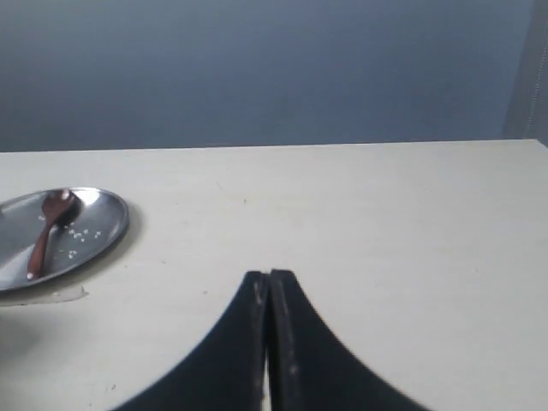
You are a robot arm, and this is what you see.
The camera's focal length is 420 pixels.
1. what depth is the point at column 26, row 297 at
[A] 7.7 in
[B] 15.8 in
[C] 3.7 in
B
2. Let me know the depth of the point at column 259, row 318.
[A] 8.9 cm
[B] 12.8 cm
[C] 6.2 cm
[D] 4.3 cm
A
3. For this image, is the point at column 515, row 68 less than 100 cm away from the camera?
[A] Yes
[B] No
A
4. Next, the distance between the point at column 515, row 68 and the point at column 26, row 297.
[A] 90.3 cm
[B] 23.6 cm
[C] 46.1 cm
A
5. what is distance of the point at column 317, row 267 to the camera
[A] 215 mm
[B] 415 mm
B
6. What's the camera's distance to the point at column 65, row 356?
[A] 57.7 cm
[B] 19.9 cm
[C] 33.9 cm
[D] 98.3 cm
C
